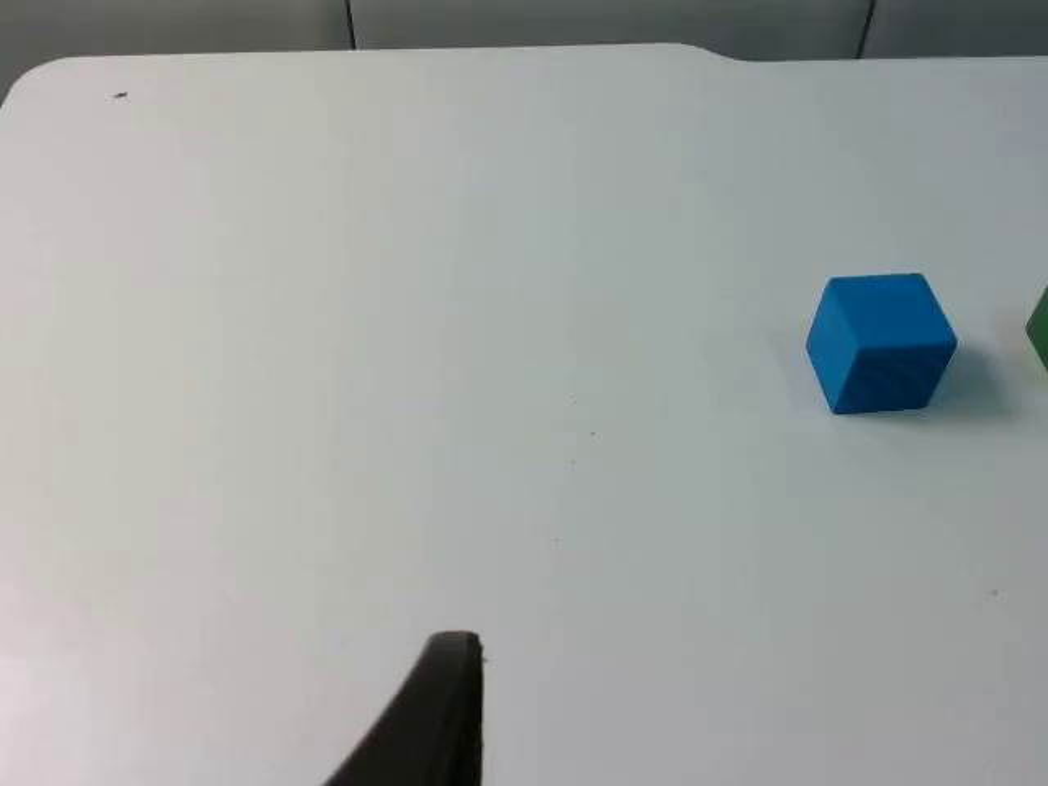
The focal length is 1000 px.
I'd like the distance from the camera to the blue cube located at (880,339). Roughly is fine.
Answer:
about 49 centimeters
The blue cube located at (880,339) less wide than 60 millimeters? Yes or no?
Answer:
no
